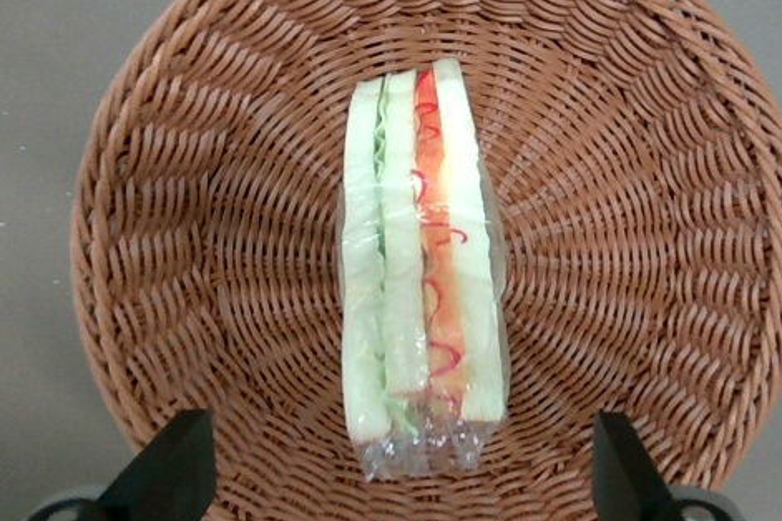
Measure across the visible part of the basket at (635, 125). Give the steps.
True size ≈ 29.0 cm
Edges: (135, 447), (738, 44)
Apparent size = √((738 − 135)² + (447 − 44)²) = 725 px
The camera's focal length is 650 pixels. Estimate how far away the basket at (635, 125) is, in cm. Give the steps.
Depth = focal length × true size / apparent size = 650 × 29.0 / 725 = 26.0 cm
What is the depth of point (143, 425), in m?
0.261
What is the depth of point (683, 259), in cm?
29.4
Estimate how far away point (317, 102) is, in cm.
28.7
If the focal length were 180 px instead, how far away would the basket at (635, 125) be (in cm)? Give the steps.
Depth = focal length × true size / apparent size = 180 × 29.0 / 725 = 7.2 cm
